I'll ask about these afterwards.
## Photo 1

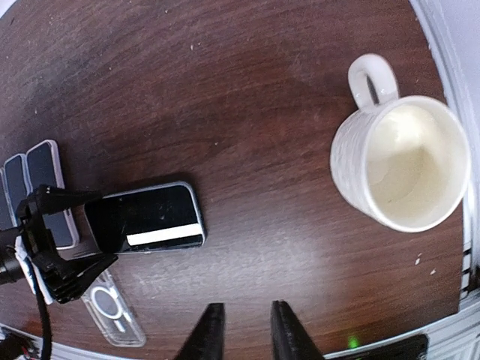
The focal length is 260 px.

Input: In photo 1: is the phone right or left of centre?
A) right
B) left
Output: B)
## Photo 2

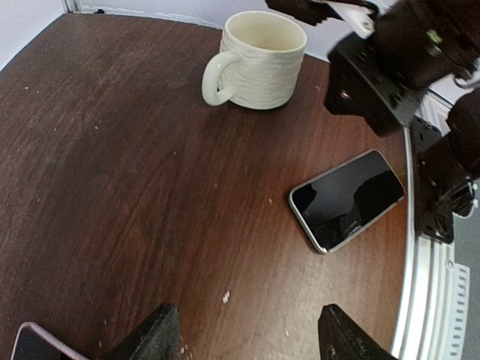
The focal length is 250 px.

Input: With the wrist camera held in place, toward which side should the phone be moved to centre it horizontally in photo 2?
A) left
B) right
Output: A)
